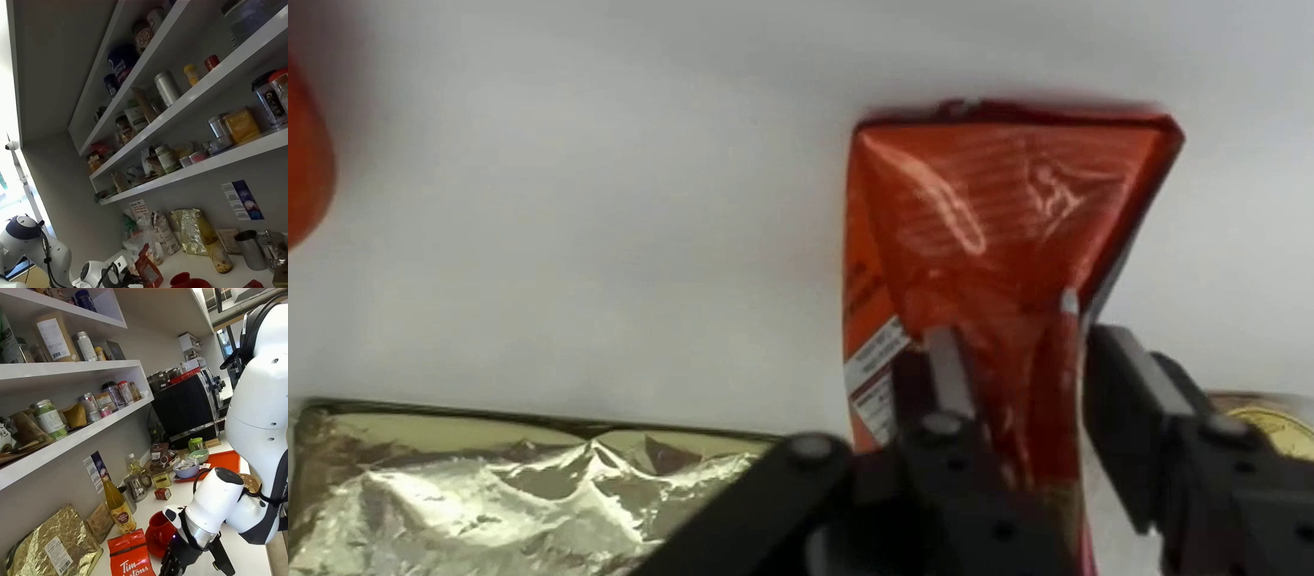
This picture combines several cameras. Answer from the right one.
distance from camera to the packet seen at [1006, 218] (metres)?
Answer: about 0.174 metres
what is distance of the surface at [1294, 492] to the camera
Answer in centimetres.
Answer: about 10.4 centimetres
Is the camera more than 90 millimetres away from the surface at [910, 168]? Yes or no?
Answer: yes
